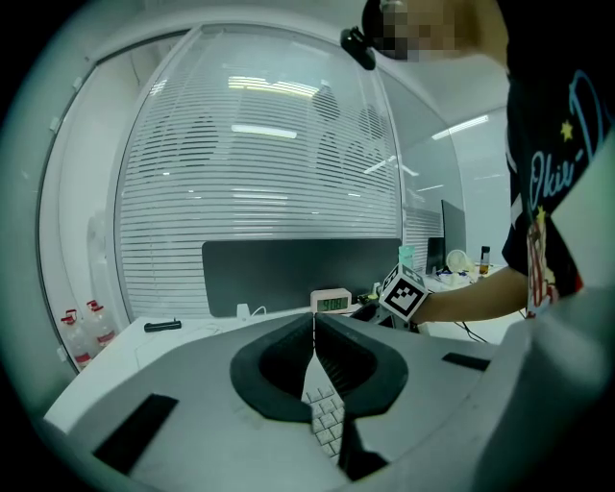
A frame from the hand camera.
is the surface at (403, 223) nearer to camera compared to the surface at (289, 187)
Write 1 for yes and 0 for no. 0
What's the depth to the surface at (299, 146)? 20.1 in.
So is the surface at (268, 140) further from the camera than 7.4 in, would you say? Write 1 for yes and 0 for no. 1
